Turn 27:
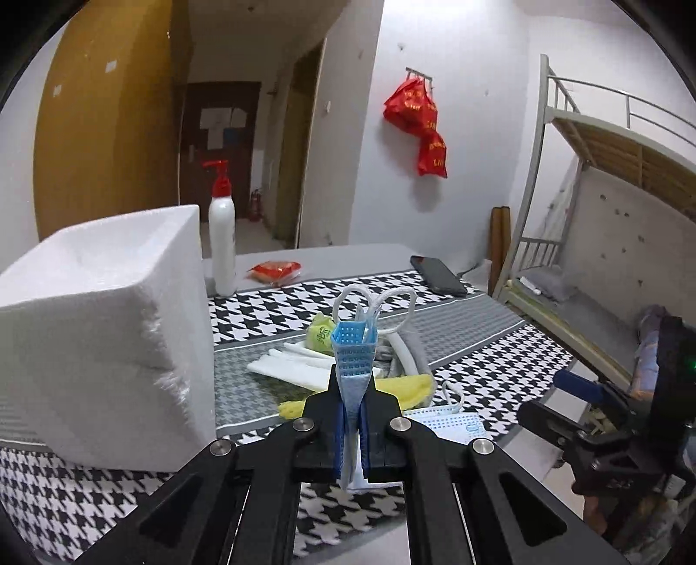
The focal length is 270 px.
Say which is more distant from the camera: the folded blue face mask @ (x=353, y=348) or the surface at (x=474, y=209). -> the surface at (x=474, y=209)
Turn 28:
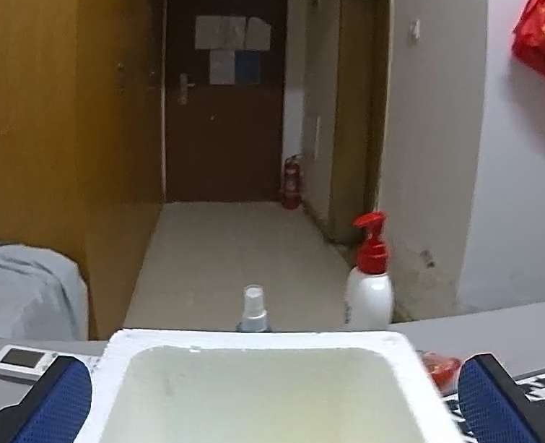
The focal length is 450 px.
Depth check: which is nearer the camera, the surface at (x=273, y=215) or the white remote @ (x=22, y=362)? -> the white remote @ (x=22, y=362)
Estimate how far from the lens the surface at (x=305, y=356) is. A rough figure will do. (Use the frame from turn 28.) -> 25 cm
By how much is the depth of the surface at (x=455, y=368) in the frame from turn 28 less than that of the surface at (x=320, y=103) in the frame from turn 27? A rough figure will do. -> 112 cm
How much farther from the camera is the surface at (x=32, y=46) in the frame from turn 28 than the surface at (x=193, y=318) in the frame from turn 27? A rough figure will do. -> 96 cm
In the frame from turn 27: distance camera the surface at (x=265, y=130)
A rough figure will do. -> 303 cm
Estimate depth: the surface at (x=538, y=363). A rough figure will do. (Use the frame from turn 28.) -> 47 cm
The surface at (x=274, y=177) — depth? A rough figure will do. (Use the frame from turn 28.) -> 400 cm
